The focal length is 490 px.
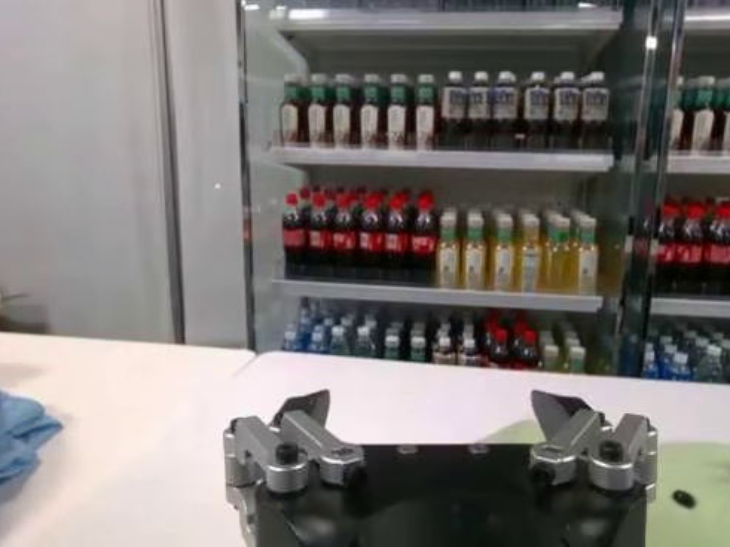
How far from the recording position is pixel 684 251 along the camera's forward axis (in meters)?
1.180

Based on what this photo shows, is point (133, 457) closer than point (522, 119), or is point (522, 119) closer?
point (133, 457)

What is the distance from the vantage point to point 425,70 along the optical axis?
4.971ft

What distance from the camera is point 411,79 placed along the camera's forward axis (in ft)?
4.194

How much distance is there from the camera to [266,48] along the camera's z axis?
132.6 cm

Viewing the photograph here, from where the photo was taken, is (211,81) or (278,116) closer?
(278,116)

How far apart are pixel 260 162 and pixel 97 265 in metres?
1.223

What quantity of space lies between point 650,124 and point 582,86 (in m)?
0.221

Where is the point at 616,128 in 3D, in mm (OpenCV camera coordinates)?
(628, -363, 1169)

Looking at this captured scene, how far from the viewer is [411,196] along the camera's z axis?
60.76 inches

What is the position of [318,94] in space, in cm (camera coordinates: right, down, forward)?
(-11.9, -47.3, 130.8)

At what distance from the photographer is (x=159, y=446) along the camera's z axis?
43.7cm

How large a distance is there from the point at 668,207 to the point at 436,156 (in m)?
0.610

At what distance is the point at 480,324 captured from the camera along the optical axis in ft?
4.781

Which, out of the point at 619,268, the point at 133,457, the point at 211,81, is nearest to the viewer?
the point at 133,457

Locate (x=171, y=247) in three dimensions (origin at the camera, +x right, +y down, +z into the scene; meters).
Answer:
(-0.778, -0.105, 2.048)

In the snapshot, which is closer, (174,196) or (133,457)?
(133,457)

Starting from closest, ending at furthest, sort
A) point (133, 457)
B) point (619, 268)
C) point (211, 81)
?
point (133, 457) < point (619, 268) < point (211, 81)

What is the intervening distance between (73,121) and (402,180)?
139.2 centimetres

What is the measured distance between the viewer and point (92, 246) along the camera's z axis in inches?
84.53

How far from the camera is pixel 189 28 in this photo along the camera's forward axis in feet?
6.224

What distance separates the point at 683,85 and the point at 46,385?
1.426 m

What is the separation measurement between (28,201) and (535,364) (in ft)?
6.961
